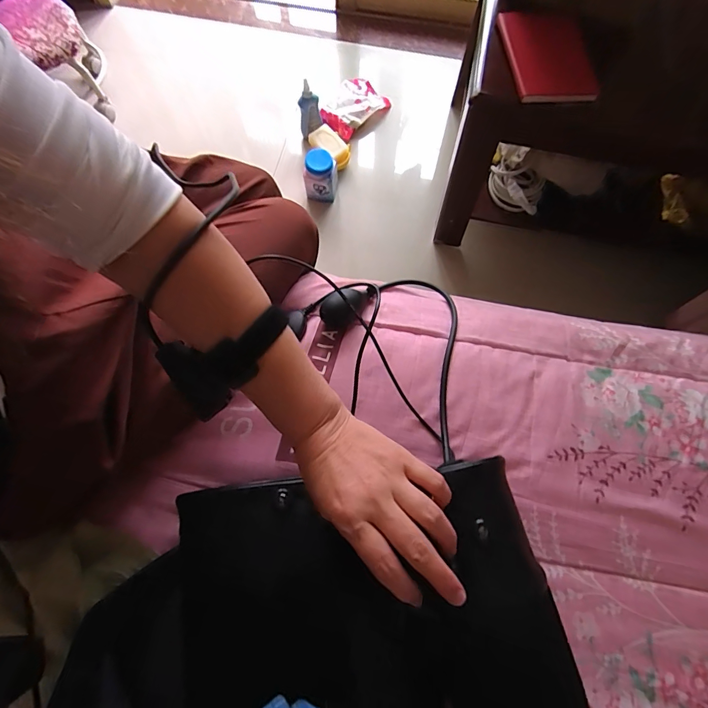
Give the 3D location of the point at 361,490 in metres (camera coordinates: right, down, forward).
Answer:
(0.006, 0.101, 0.287)

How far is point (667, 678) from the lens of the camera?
391 mm

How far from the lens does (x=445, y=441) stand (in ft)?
1.46

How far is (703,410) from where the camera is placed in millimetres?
467

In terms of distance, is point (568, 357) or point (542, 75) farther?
point (542, 75)

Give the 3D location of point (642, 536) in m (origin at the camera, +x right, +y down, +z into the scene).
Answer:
(0.316, 0.200, 0.427)

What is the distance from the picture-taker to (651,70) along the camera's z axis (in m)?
0.74

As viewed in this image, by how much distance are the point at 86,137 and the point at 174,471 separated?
0.36 meters

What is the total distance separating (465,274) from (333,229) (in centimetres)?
43.3

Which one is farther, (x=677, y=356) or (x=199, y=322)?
(x=677, y=356)

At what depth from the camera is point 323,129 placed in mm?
1200

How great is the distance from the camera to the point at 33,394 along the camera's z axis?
0.984 ft

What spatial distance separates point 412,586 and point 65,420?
0.30 metres

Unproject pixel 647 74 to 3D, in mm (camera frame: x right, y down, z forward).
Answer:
(561, -534, 746)

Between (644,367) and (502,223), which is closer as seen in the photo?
(644,367)

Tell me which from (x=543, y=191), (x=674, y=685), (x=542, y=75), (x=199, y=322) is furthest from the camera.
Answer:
(x=543, y=191)

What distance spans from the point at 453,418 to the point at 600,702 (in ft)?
1.00

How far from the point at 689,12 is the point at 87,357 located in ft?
4.86

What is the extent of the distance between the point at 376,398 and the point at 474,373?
12.6cm

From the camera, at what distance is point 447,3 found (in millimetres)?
1371

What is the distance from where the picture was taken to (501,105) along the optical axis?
73.2 cm

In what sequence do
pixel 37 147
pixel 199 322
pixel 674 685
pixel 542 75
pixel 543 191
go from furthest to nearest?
1. pixel 543 191
2. pixel 542 75
3. pixel 674 685
4. pixel 199 322
5. pixel 37 147

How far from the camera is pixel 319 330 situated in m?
0.51
